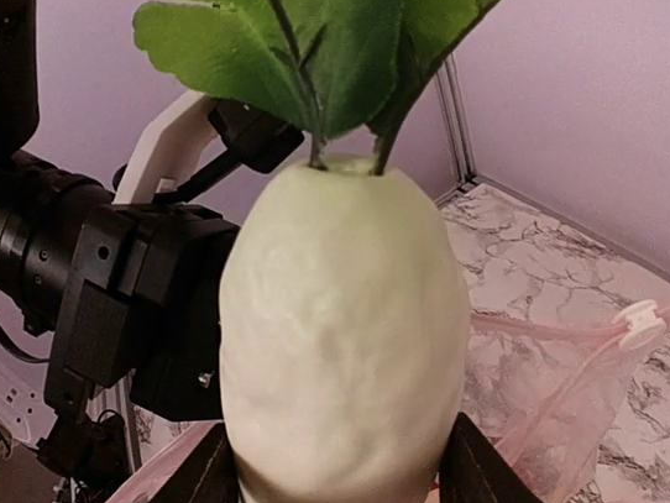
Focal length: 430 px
**Determine how far the end effector tips are from the pale vegetable at pixel [345, 292]. Answer in a sentence.**
The gap between the jaw tips and the pale vegetable at pixel [345, 292] is about 2.0 inches.

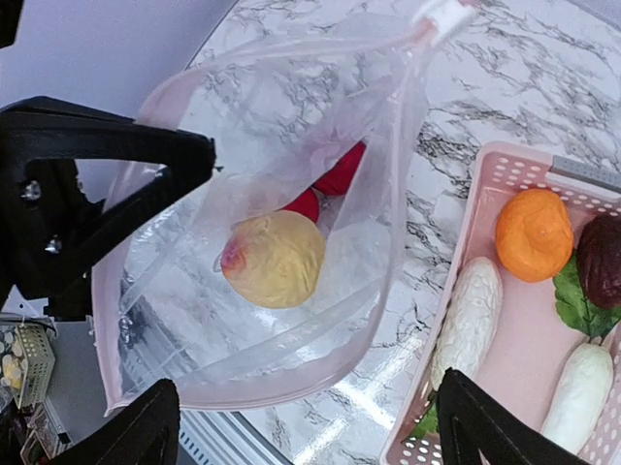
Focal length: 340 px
**Determine how far the end effector tips are from the orange ball at pixel [534, 227]. Answer in a sentence.**
The gap between the jaw tips and the orange ball at pixel [534, 227] is about 9.7 inches.

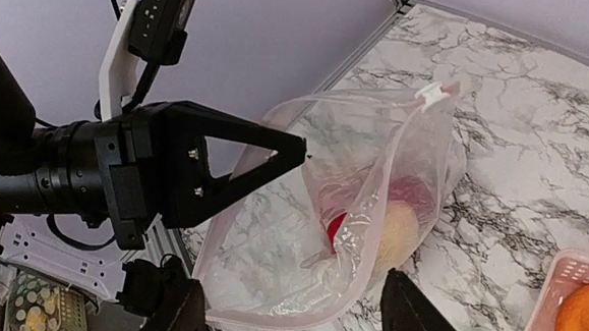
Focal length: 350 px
**Determine how far the end effector tips are from the pink basket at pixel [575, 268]. Answer in a sentence.**
The gap between the jaw tips and the pink basket is about 13.7 inches.

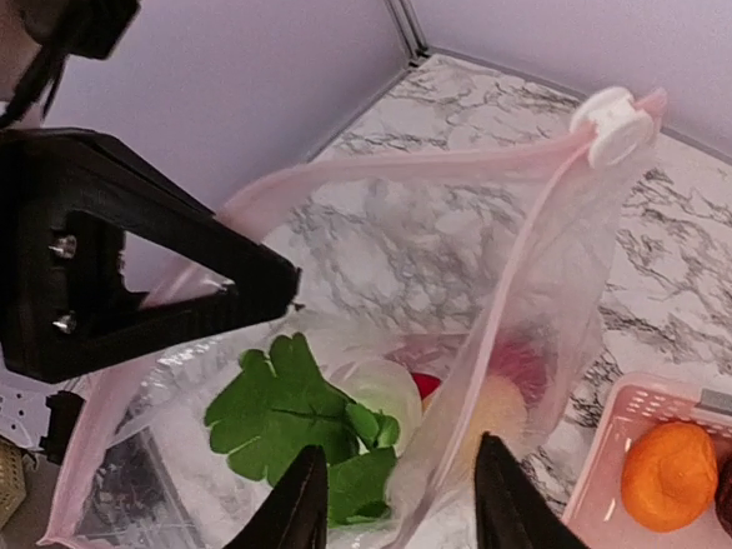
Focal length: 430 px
**Determine how far the end effector tips are from the orange fruit at pixel [670, 474]. Answer in a sentence.**
The gap between the jaw tips and the orange fruit at pixel [670, 474] is about 10.1 inches.

